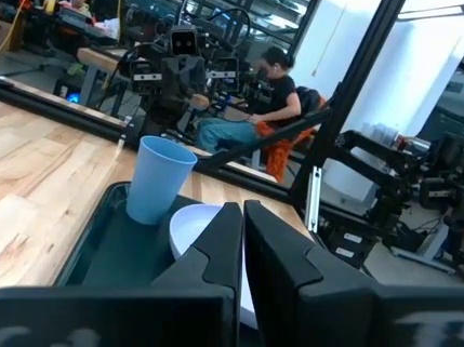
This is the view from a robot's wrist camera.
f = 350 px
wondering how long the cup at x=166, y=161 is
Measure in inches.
4.8 inches
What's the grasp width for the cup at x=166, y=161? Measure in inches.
2.5 inches
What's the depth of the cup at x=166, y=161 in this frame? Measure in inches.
17.7 inches
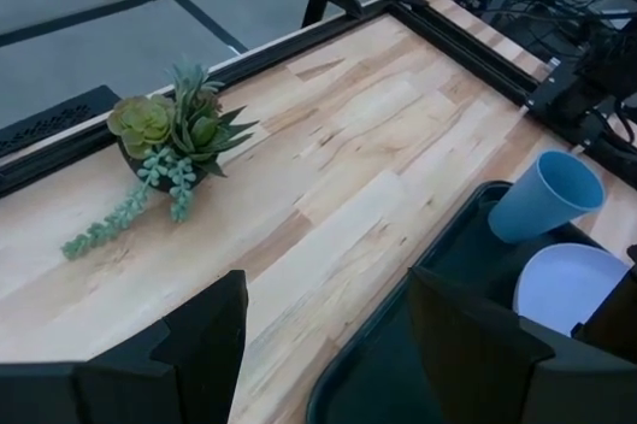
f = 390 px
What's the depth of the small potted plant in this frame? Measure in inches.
14.2 inches
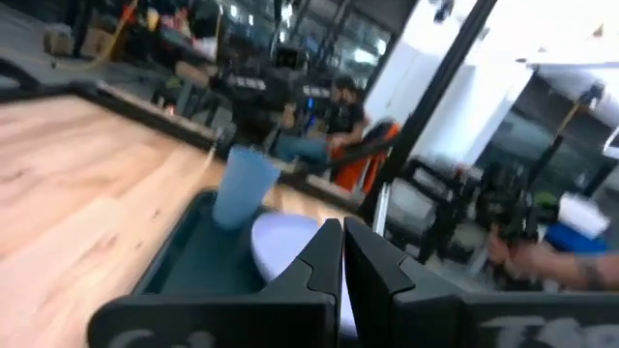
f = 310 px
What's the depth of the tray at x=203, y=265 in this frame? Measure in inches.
14.8 inches
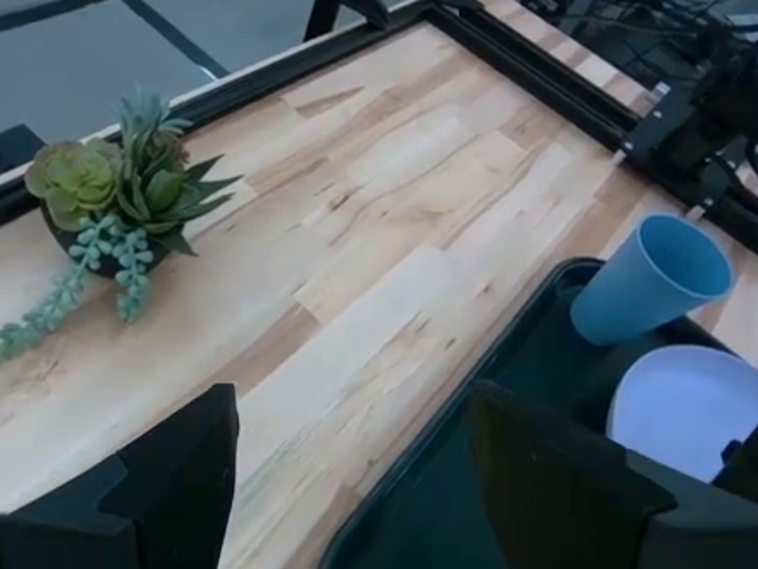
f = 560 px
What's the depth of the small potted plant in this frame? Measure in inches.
14.3 inches
